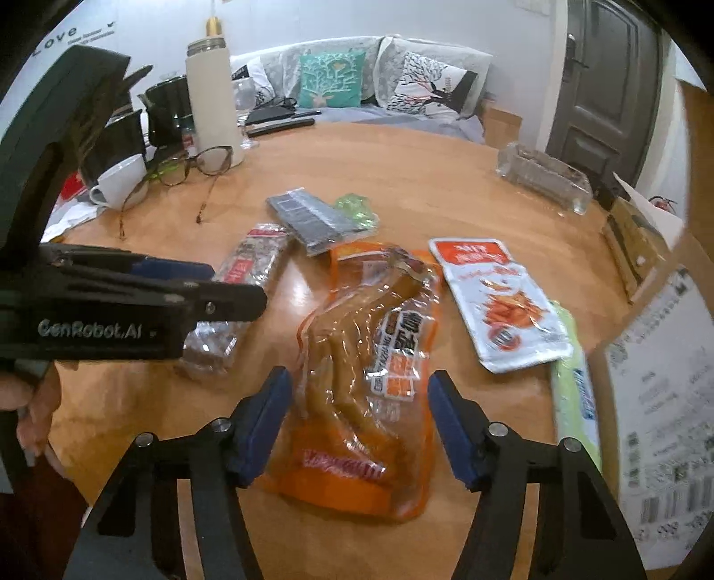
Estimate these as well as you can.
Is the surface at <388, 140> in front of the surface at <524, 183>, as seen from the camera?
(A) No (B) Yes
(A) No
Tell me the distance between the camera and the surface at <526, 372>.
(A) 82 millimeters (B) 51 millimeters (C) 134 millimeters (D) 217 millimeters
(C) 134 millimeters
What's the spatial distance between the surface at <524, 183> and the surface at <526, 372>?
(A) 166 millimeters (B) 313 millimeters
(B) 313 millimeters
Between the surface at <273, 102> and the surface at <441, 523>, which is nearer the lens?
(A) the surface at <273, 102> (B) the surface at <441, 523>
(B) the surface at <441, 523>
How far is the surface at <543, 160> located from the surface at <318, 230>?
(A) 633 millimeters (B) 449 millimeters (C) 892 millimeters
(B) 449 millimeters
